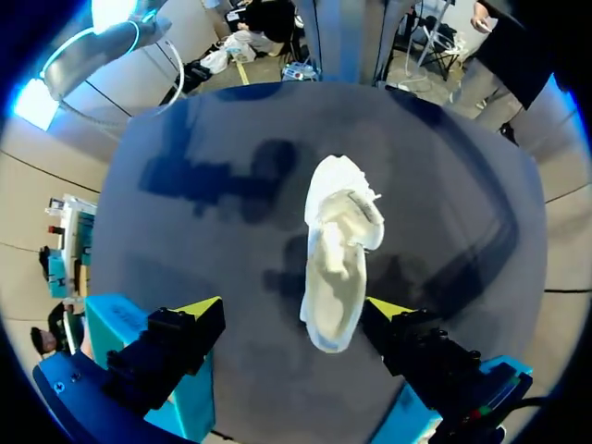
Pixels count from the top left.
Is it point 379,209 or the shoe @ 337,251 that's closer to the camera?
The shoe @ 337,251.

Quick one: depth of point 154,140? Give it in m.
About 0.449 metres.

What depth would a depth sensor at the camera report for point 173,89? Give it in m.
About 1.494 metres.

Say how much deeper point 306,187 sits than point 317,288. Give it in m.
About 0.124 metres.

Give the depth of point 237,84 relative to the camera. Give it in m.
About 1.446 metres.

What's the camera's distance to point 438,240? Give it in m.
About 0.292 metres.

